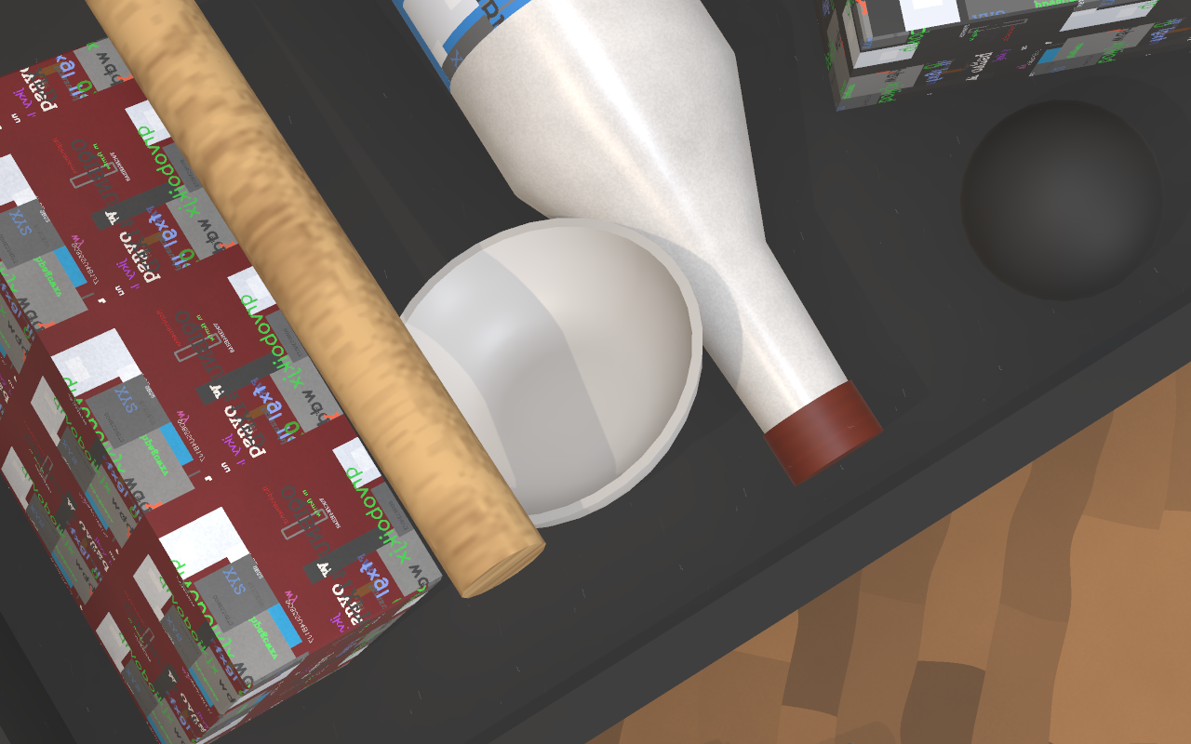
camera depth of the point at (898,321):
66.9 centimetres
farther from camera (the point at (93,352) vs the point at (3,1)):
the point at (3,1)
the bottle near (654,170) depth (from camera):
60.8 centimetres
